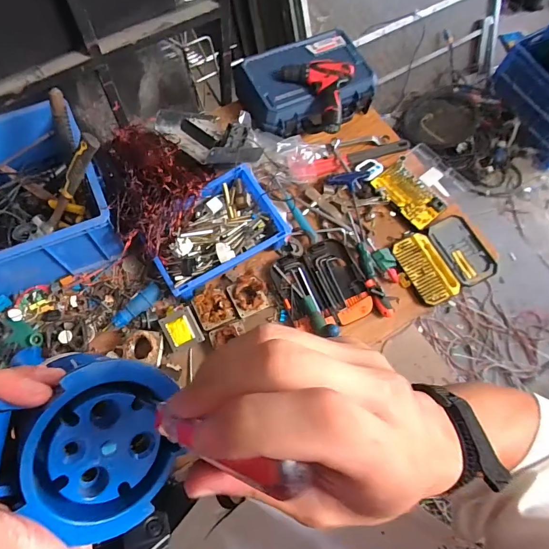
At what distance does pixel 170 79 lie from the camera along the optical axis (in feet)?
4.47

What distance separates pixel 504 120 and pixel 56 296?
237.7cm

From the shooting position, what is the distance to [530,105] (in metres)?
2.12

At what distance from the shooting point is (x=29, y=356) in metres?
0.76

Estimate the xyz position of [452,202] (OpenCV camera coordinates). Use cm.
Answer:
(49.4, -19.7, 107.8)

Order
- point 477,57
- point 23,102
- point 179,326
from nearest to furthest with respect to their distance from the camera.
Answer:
point 179,326 → point 23,102 → point 477,57

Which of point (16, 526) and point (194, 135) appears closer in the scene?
point (16, 526)

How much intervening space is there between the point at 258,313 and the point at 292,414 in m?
0.79

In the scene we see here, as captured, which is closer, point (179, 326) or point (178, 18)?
point (179, 326)

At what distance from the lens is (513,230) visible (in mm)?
2114

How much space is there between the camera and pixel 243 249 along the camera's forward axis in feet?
2.90

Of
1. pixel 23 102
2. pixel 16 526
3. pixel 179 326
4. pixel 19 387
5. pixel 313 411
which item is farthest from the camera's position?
pixel 23 102

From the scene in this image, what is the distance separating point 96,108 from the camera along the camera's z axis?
126.4 centimetres

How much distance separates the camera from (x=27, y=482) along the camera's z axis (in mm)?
157

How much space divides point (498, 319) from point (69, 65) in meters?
2.04

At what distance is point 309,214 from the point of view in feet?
3.31

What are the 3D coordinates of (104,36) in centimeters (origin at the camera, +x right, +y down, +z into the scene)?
(-41.5, -57.7, 90.2)

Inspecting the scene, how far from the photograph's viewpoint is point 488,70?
2372 mm

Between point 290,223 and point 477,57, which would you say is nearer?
point 290,223

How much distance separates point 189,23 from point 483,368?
70.41 inches

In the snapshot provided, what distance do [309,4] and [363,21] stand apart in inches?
14.64

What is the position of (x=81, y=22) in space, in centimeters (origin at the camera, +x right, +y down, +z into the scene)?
(-44.2, -57.0, 84.0)

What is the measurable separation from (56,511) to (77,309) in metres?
0.77
